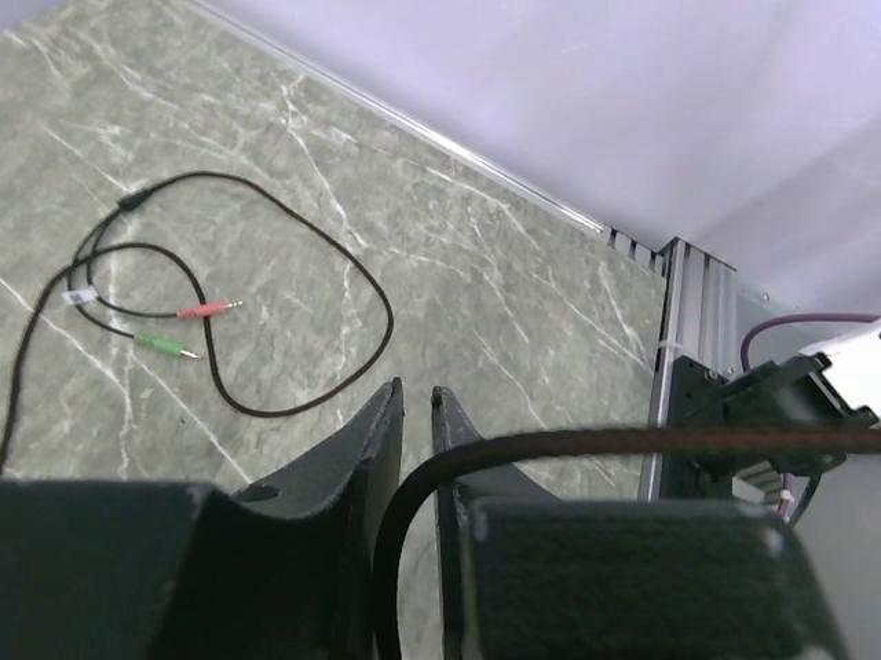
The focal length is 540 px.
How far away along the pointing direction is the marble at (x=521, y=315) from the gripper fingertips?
27.2 cm.
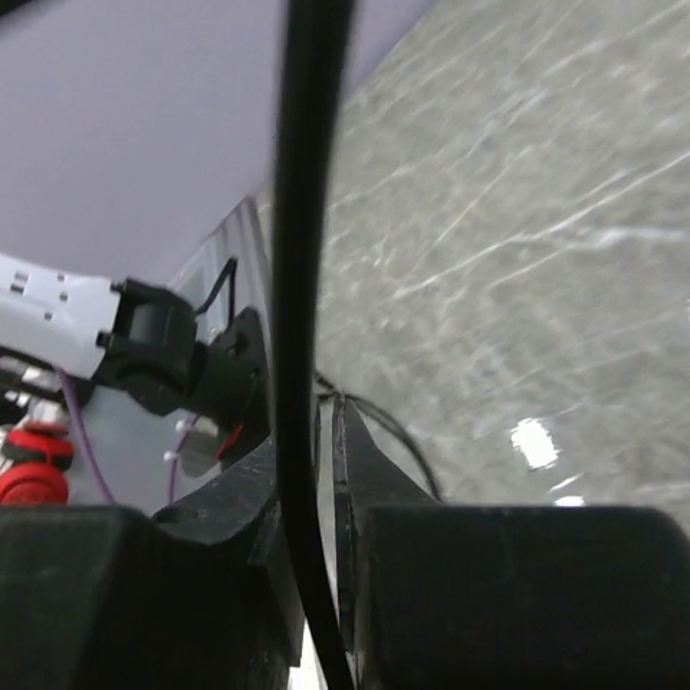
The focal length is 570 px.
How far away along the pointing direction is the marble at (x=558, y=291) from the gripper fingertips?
16.3 cm.
